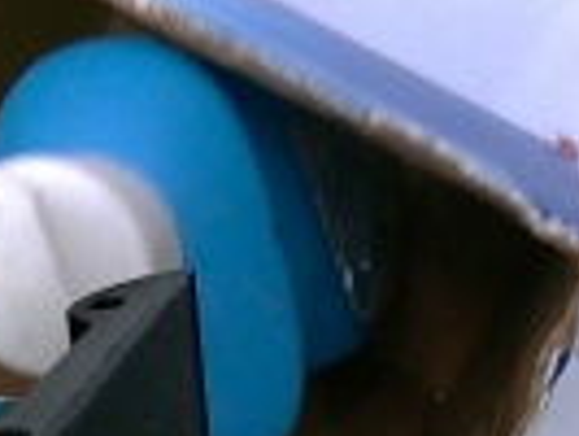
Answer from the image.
### Could you tell me how far apart the blue bottle located at 202,233 and the spot at 420,429 really are? Roughly is fine. Tell me briefly.
approx 154 millimetres

### For this image, determine the depth of the spot at 450,329. Roughly is fine. Answer in a sentence.
I'd estimate 320 millimetres.

### does the camera sit more than 400 millimetres from the blue bottle located at 202,233
No.

